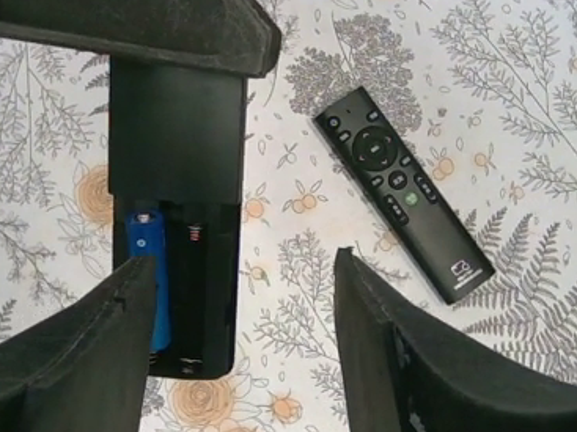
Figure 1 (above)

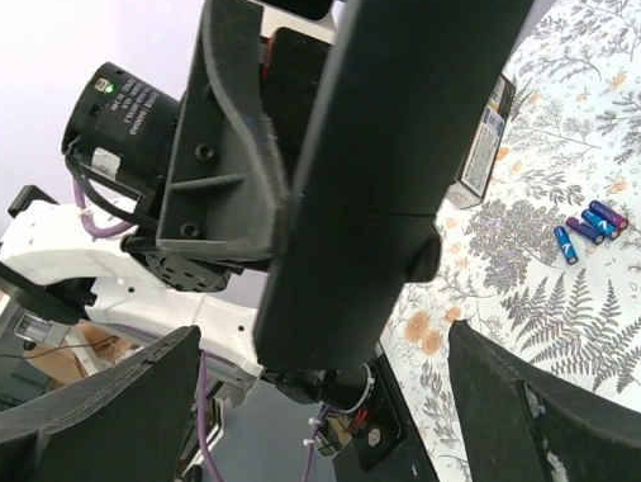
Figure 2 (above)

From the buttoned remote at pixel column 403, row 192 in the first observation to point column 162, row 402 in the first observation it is 8.2 inches.
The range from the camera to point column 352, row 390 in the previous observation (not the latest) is 4.8 inches.
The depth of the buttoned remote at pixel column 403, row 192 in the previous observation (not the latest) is 16.0 inches.
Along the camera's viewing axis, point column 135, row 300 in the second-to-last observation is 4.7 inches out.
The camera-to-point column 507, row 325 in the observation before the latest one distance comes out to 16.7 inches.
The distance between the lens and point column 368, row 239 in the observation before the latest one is 16.4 inches.
